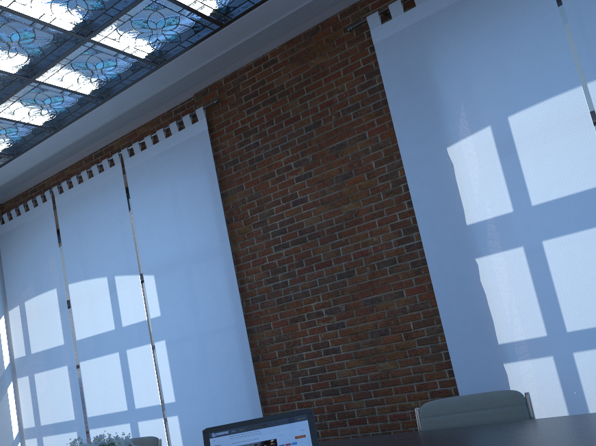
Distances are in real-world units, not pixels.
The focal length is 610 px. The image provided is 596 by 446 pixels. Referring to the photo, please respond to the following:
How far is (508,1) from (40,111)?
421 centimetres

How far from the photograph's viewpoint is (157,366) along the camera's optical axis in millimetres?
6848

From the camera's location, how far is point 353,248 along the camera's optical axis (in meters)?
4.99

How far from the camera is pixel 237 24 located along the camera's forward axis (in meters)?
5.07

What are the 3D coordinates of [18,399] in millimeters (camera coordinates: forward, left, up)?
(7451, 3525, -2230)

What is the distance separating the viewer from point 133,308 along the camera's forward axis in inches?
248

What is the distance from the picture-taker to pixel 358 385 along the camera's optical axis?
4873mm

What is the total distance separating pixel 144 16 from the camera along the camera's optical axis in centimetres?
471

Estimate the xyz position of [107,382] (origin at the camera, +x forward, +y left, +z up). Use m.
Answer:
(6.47, 2.07, -1.73)

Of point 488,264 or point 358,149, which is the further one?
point 358,149

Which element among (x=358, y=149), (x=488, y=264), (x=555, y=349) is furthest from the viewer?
(x=358, y=149)

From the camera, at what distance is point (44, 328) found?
23.5 feet

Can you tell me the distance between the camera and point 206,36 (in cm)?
516

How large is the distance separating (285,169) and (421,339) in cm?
190

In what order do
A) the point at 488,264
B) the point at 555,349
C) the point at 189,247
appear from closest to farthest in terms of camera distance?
the point at 555,349, the point at 488,264, the point at 189,247

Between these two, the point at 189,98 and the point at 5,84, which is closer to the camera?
the point at 5,84

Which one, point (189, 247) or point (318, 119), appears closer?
point (318, 119)

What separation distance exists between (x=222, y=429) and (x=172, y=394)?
4.13 metres

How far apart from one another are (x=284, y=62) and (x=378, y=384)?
2922 mm

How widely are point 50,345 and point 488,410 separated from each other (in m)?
5.75

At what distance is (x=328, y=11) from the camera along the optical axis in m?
5.18

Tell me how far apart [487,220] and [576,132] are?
0.80 m

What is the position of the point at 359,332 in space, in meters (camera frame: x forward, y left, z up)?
(4.90, -0.50, -0.90)
